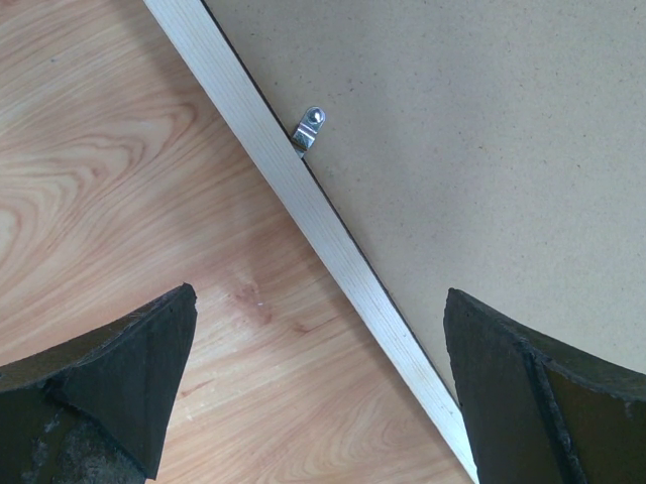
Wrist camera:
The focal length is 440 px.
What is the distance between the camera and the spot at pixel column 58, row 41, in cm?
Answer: It's 18.9 cm away.
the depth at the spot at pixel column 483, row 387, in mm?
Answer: 112 mm from the camera.
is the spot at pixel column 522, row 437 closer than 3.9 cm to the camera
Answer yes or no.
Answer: no
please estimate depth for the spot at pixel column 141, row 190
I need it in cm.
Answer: The camera is 21.1 cm from the spot at pixel column 141, row 190.
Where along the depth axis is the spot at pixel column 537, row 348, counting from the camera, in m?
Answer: 0.093 m.
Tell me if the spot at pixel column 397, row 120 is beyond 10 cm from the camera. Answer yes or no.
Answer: yes
